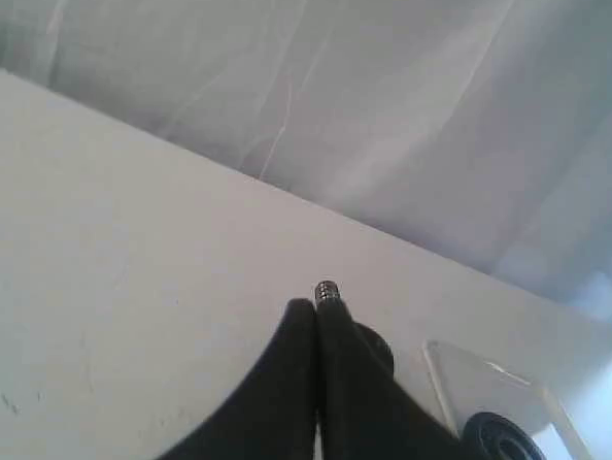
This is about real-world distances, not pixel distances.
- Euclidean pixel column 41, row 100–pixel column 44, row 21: 9.9 cm
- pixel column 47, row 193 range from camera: 46.5 cm
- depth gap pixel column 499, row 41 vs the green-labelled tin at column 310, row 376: no green-labelled tin in this image
